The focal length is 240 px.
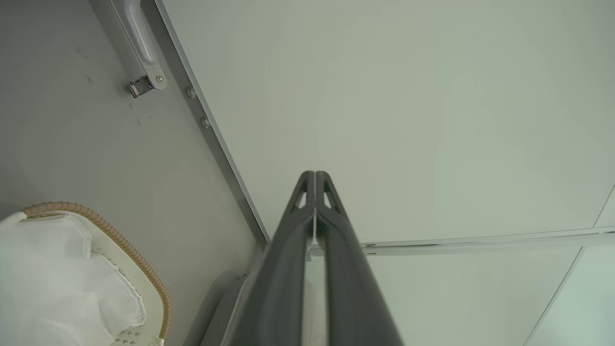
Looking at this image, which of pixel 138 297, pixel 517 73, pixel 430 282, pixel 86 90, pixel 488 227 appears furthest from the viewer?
pixel 430 282

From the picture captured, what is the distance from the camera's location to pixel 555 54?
1.485ft

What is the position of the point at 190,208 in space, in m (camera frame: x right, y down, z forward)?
(-0.334, 0.124, 0.666)

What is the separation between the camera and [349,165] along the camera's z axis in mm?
703

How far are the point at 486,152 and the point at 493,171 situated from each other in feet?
0.224

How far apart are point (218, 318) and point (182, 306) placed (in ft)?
0.417

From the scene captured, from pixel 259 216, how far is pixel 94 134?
0.556 metres

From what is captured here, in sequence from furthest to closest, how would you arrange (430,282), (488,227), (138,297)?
1. (430,282)
2. (488,227)
3. (138,297)

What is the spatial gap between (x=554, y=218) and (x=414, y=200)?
0.405 meters

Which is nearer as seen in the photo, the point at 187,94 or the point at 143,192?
the point at 143,192

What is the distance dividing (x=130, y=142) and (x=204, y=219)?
0.997 feet

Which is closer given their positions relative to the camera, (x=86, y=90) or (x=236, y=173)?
(x=86, y=90)

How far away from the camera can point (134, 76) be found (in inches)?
21.21

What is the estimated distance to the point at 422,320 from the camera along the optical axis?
1049mm

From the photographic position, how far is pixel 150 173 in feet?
1.821

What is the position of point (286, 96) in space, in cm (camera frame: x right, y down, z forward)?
(-5.5, -18.3, 62.2)

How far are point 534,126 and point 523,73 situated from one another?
0.443 ft

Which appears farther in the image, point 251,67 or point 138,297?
point 251,67

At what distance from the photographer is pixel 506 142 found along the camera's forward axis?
567 mm

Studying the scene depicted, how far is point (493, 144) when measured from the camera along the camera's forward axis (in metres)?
0.579

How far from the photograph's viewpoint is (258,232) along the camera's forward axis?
101.5cm

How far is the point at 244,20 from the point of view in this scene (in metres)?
0.541

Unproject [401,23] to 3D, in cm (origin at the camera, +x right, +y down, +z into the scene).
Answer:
(20.0, -30.0, 48.9)
